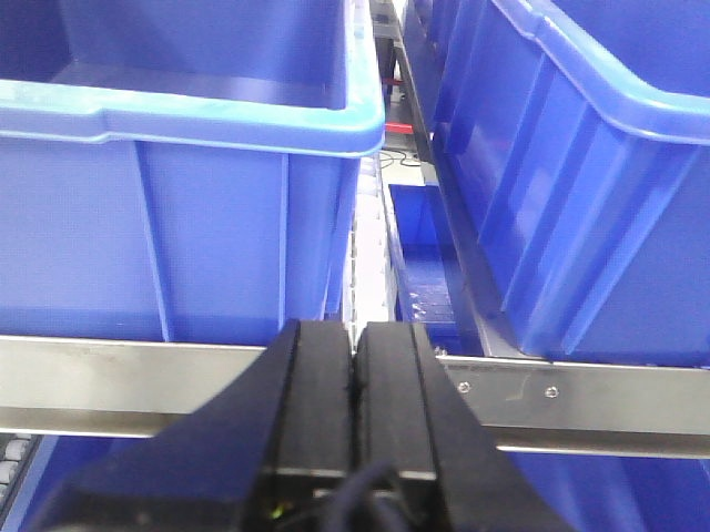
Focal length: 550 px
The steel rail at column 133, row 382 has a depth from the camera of 34.5 cm.
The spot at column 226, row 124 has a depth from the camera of 23.4 cm.
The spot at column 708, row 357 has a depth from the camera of 32.8 cm.
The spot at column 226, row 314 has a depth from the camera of 32.2 cm.
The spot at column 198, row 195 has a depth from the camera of 26.2 cm.
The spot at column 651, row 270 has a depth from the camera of 28.5 cm.
